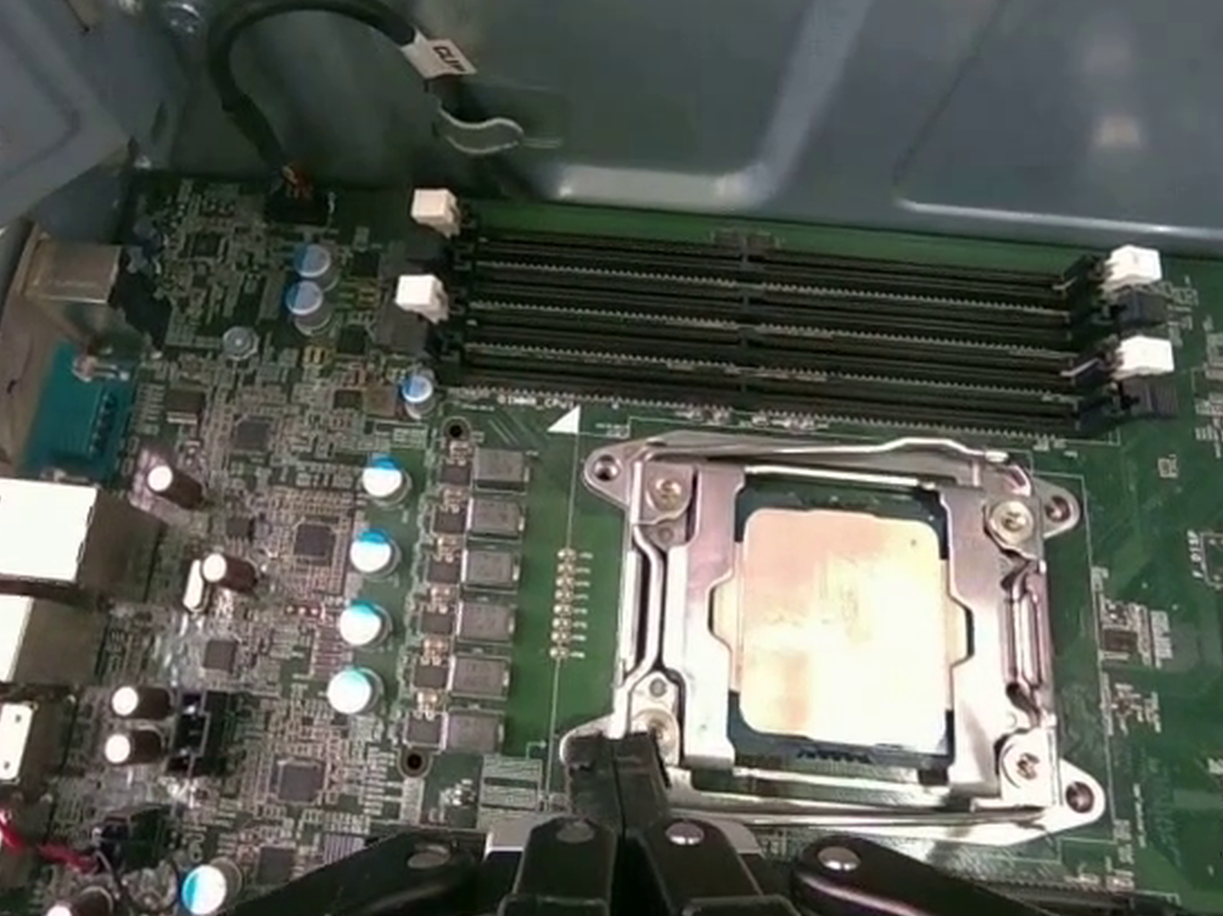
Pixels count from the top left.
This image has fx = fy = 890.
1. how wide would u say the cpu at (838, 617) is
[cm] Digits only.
4
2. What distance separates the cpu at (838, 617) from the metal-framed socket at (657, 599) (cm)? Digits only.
3
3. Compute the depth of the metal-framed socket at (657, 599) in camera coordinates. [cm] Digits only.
17
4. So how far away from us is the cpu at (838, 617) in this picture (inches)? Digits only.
7
